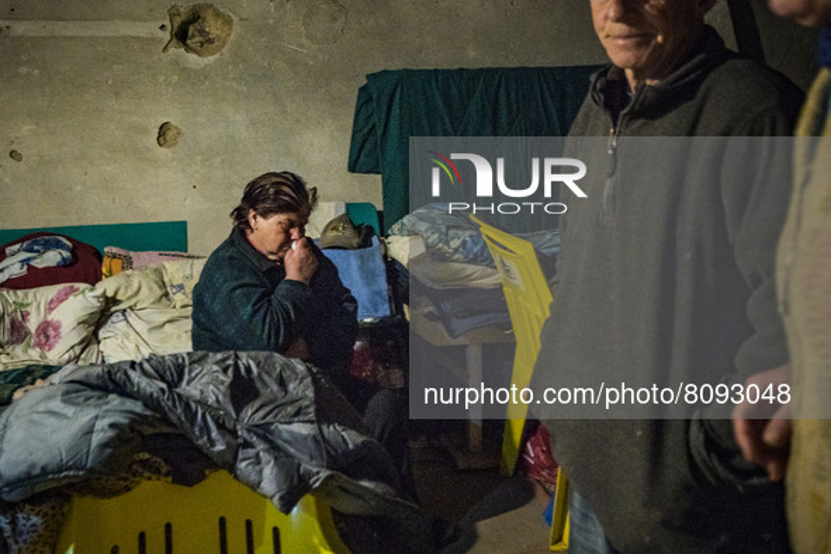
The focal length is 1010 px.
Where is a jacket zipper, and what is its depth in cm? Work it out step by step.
Position in the image: (613, 156)
Endpoints: (603, 218), (639, 87)
Size in the image = √((639 − 603)² + (218 − 87)²) = 136 px
Physical size ≈ 21.5 cm
Depth = focal length × physical size / size in the image = 1010 × 21.5 / 136 = 159.7 cm
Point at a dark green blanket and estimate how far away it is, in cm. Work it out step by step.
Position in the image: (456, 114)
Endpoints: (352, 142), (596, 69)
Size in the image = √((596 − 352)² + (142 − 69)²) = 255 px
Physical size ≈ 97.4 cm
Depth = focal length × physical size / size in the image = 1010 × 97.4 / 255 = 385.8 cm
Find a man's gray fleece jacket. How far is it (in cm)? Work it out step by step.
Position in the image: (672, 298)
Endpoints: (655, 551), (706, 28)
Size in the image = √((706 − 655)² + (551 − 28)²) = 525 px
Physical size ≈ 80.0 cm
Depth = focal length × physical size / size in the image = 1010 × 80.0 / 525 = 153.9 cm
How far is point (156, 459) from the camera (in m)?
2.04
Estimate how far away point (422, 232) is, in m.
3.27
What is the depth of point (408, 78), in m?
3.84
